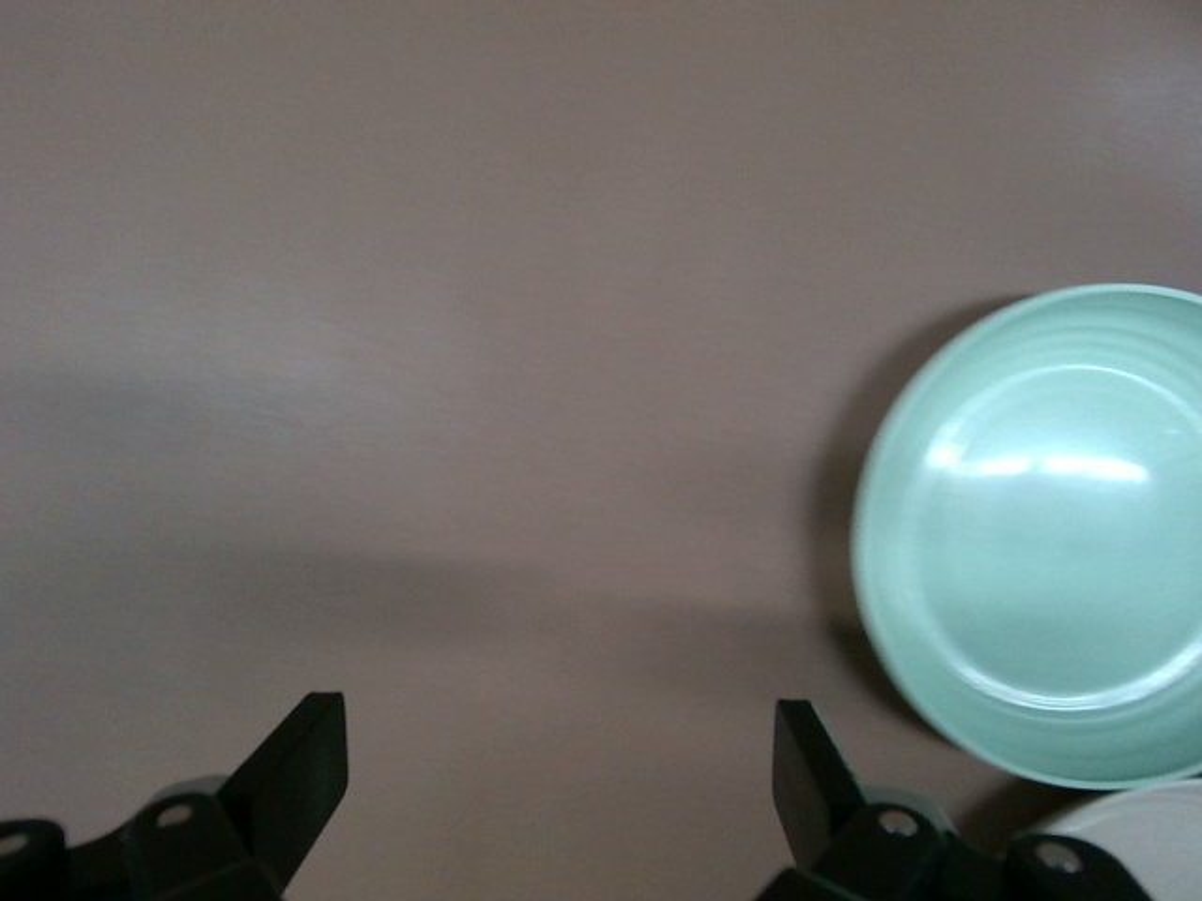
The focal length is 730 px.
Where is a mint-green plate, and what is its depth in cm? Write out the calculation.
Pixel: (1028, 530)
Edges: (1027, 301), (1027, 776)
Size in the image = 776 - 301 = 475 px
Actual size ≈ 18.6 cm
Distance = focal length × actual size / size in the image = 730 × 18.6 / 475 = 28.6 cm
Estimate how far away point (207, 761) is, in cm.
31.6
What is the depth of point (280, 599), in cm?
31.1
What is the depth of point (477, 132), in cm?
30.1
